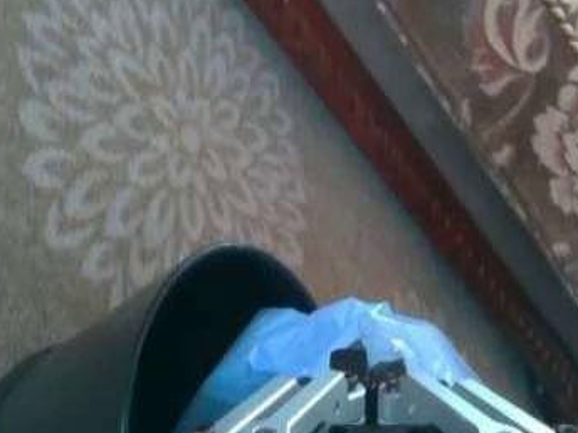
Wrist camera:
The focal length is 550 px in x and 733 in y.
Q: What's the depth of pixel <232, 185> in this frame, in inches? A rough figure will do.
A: Close to 31 inches.
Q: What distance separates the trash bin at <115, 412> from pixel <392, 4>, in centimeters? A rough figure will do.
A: They're about 49 centimeters apart.
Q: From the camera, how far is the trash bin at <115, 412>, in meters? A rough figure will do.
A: Looks like 0.33 meters.
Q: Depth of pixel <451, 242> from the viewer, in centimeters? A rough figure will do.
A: 101 centimeters from the camera.
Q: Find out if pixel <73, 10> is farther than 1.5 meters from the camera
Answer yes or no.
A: no
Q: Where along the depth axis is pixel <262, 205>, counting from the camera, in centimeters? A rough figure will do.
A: Roughly 83 centimeters.
